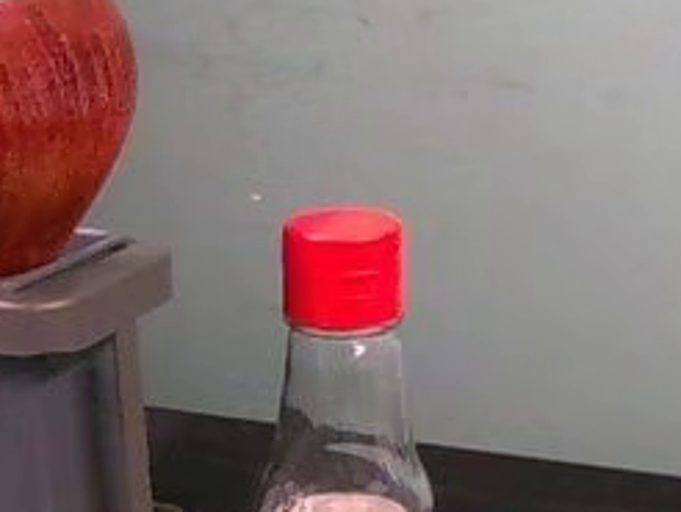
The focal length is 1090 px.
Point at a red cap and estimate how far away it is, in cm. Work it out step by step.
Position in the image: (341, 247)
Endpoints: (343, 208), (343, 330)
Size in pixels = 330 - 208 = 122 px
Actual size ≈ 2.9 cm
Distance from the camera = focal length · actual size / size in pixels = 1090 · 2.9 / 122 = 25.9 cm
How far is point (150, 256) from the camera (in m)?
0.273
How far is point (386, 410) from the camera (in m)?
0.268
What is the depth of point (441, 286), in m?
0.844
